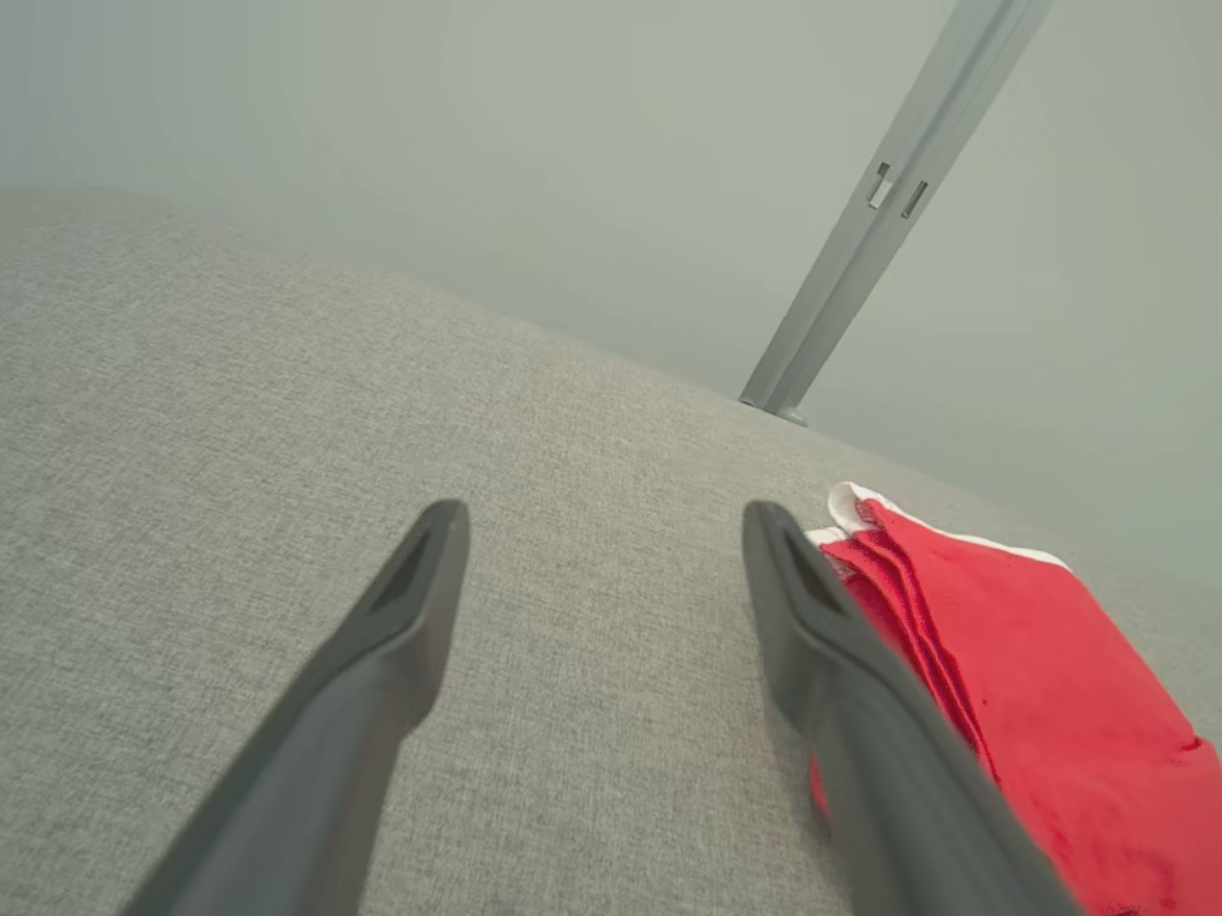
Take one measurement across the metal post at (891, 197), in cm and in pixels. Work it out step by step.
True span ≈ 6.2 cm
Edge pixels: (859, 178), (920, 214)
Span in the image = √((920 − 859)² + (214 − 178)²) = 71 px
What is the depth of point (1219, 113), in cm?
52.5
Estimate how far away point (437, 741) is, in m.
0.176
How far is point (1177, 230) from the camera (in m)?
0.577
